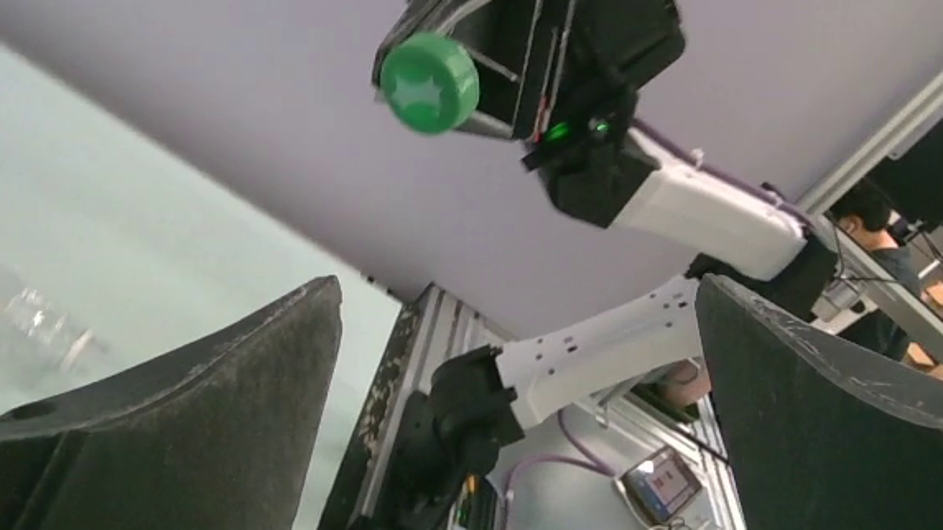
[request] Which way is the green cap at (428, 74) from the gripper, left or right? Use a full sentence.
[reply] Relative to my fingers, the green cap at (428, 74) is on my left.
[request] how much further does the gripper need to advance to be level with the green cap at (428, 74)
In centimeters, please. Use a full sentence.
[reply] In the gripper's forward direction, the gap from the tips to the green cap at (428, 74) measures 7.5cm.
